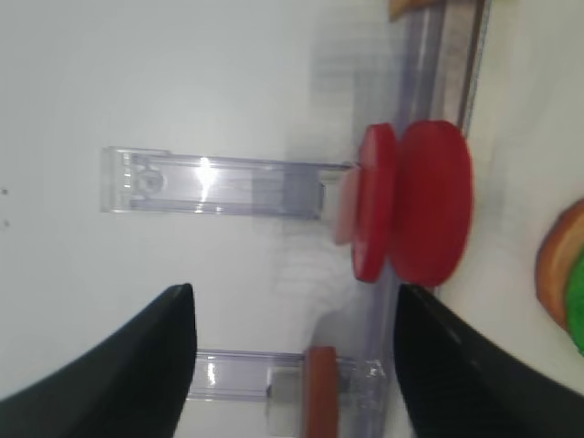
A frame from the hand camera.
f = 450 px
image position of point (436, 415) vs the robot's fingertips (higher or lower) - Lower
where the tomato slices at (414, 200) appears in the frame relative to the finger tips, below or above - Above
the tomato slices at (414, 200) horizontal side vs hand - Right
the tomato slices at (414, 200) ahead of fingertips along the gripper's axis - 4 in
